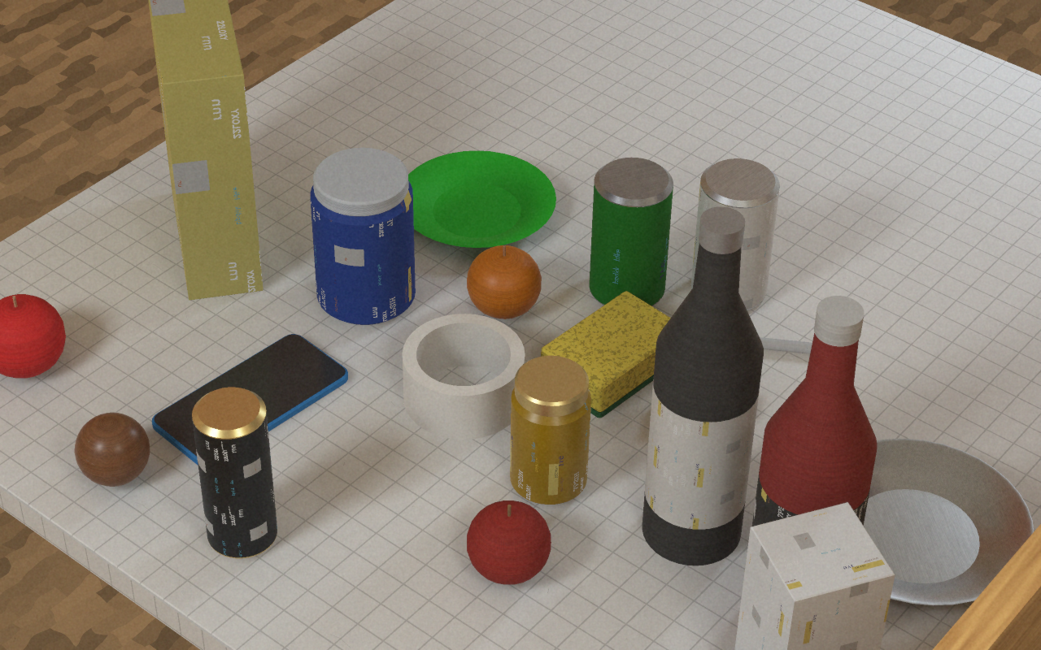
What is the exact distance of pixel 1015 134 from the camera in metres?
1.958

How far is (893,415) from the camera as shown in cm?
166.1

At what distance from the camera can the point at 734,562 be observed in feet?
5.045

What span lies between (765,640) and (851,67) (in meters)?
0.865

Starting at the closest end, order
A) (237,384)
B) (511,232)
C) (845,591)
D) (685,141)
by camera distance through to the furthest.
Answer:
(845,591)
(237,384)
(511,232)
(685,141)

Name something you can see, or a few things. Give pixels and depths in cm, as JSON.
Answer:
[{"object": "can", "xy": [235, 471], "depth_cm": 146.8}, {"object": "jar", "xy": [550, 430], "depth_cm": 151.9}]

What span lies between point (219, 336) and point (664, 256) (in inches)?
15.02

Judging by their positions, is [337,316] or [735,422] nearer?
[735,422]

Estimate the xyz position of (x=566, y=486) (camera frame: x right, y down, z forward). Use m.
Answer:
(0.035, 0.124, 1.563)

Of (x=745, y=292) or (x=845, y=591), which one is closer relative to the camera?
(x=845, y=591)

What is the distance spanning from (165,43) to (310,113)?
32.9cm

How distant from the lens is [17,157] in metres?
3.382

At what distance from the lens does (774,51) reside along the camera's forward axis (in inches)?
81.10

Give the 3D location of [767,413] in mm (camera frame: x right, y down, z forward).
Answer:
(201, 72, 1660)

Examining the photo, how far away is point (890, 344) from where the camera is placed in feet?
5.666

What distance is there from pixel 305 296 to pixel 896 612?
0.581 metres

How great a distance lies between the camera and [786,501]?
1368 mm

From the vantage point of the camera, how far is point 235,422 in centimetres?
145.2
